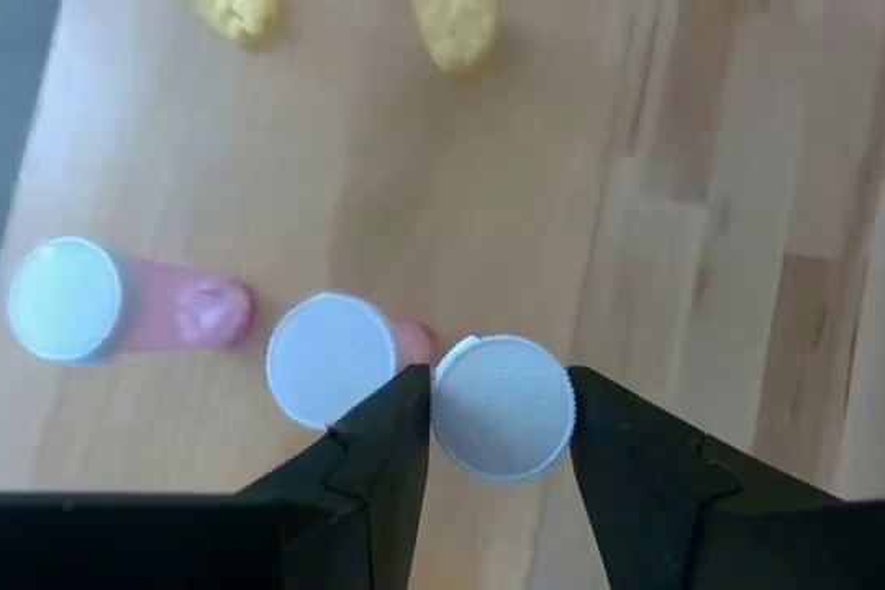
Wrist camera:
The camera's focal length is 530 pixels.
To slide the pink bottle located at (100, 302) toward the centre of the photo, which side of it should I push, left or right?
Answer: Left.
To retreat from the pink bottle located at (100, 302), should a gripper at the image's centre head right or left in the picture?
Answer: Right.
